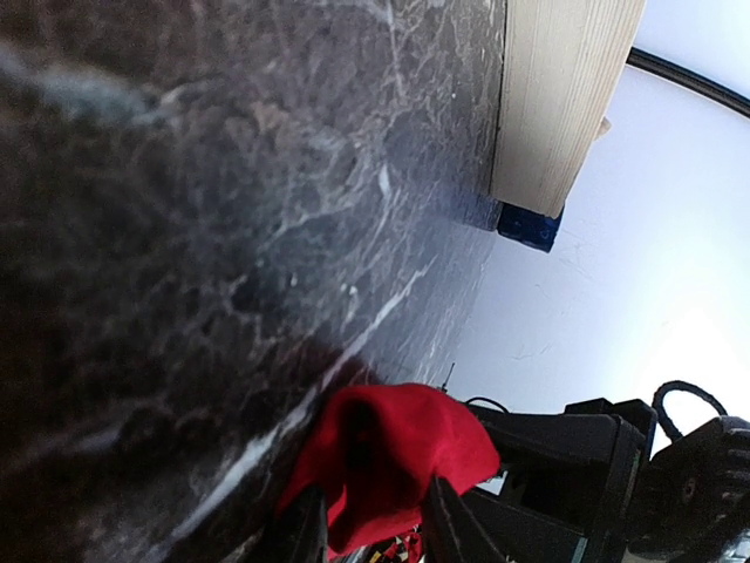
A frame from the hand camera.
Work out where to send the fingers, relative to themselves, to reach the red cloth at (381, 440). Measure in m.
0.002 right, 0.015 up, 0.004 forward

